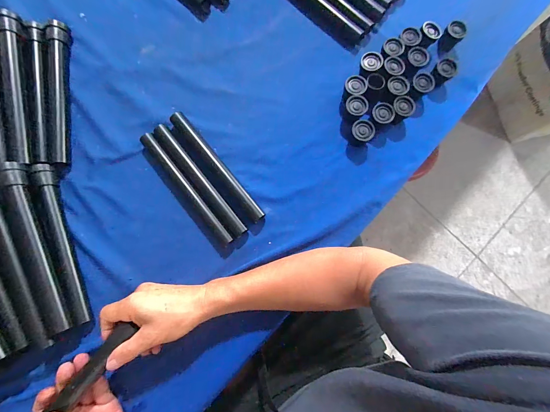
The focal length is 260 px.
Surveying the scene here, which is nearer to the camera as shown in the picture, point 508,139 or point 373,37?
point 373,37

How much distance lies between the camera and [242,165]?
1.392 ft

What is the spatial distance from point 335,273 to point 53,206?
424 mm

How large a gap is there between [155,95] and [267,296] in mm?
384

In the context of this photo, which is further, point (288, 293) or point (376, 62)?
point (376, 62)

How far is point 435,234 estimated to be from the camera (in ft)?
3.550

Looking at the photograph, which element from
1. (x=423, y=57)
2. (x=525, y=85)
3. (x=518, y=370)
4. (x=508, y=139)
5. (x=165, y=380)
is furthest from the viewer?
(x=508, y=139)

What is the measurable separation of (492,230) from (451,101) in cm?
93.1

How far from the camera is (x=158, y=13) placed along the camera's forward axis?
0.464 metres

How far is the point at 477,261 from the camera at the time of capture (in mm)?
1052

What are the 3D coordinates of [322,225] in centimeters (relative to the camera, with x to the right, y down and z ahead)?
(7.5, 3.0, 40.0)

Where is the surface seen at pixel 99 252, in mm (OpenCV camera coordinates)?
(-269, 72, 392)

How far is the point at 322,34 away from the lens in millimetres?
460

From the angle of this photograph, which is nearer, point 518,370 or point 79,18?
point 518,370

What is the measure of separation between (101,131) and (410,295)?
506 mm

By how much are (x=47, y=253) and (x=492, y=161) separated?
4.837 feet

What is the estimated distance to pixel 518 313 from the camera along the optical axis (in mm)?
174

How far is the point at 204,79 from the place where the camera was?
45.6 cm

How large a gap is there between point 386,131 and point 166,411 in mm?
543

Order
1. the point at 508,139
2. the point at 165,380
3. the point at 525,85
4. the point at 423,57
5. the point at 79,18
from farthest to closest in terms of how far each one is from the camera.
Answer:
the point at 508,139
the point at 525,85
the point at 79,18
the point at 423,57
the point at 165,380

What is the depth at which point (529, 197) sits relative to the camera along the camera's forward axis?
3.449 ft

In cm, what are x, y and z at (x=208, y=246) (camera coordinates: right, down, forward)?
(-10.3, 6.3, 39.5)

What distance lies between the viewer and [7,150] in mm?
375
